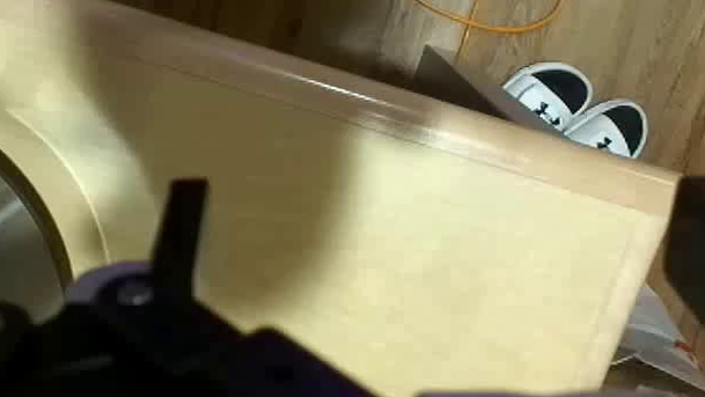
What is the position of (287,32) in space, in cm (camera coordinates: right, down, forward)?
(-9.8, -24.8, 125.2)

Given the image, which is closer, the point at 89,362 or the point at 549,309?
the point at 89,362

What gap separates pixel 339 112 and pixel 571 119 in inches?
32.22

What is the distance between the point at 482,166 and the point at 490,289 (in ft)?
0.266

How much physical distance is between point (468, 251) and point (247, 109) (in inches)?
6.50

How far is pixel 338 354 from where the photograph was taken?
0.562 metres

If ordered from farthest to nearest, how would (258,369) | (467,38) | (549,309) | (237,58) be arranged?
(467,38), (549,309), (237,58), (258,369)

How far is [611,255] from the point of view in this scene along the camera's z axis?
54.8 centimetres

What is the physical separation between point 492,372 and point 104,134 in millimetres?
291

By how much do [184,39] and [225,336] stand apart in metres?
0.427

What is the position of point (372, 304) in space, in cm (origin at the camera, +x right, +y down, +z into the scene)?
(1.2, 6.8, 55.3)

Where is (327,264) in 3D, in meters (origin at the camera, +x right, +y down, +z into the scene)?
(-0.017, 0.041, 0.545)

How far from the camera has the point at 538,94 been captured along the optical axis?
4.117 feet

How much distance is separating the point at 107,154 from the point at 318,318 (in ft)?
0.562

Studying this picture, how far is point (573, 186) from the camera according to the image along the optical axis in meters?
0.536

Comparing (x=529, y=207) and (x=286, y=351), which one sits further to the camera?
(x=529, y=207)

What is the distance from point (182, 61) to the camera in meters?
0.509

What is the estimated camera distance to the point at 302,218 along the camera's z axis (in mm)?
537

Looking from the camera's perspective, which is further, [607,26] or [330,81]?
[607,26]

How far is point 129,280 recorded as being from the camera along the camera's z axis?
116 mm

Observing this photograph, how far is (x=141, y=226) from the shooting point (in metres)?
0.536

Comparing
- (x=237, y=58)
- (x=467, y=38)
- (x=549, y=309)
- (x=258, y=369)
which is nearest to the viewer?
(x=258, y=369)

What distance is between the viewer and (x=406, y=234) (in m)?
0.541
